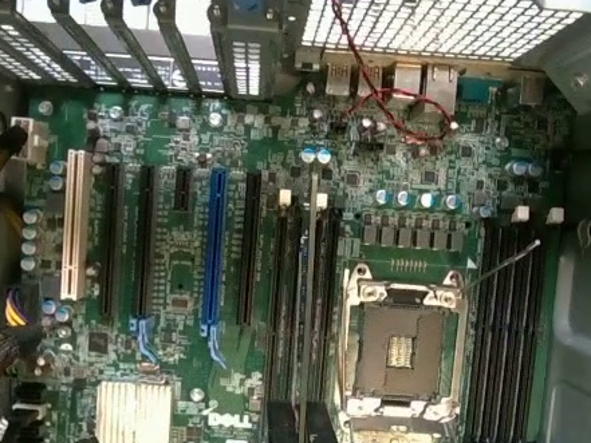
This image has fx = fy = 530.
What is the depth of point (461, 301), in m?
0.32
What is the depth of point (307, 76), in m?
0.30
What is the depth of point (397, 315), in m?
0.32
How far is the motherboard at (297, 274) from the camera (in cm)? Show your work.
Actual span ≈ 32.1 cm
Endpoints: (22, 277), (553, 272)
Span in the image = √((553 - 22)² + (277 - 272)²) = 531 px
Distance = focal length × actual span / span in the image = 530 × 32.1 / 531 = 32.0 cm
